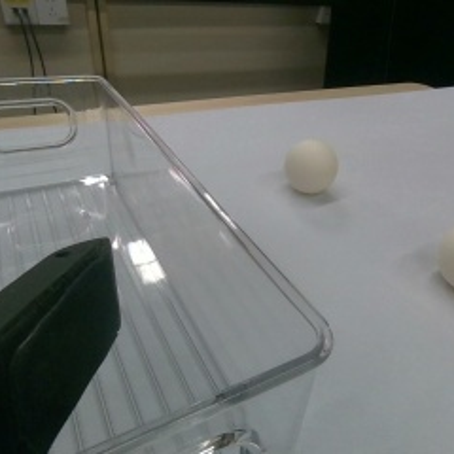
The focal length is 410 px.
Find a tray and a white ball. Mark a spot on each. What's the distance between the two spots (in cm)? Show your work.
Tray: pixel (31, 169), depth ≈ 28.1 cm
White ball: pixel (311, 159), depth ≈ 28.8 cm
Offset across the image ≈ 19.4 cm
Depth offset = 28.8 - 28.1 = 0.7 cm
Total distance = sqrt(offset across the image^2 + depth offset^2) = sqrt(19.4^2 + 0.7^2) = 19.4 cm
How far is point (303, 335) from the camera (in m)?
0.106
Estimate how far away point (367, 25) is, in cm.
127.6
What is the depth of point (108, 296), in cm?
8.2
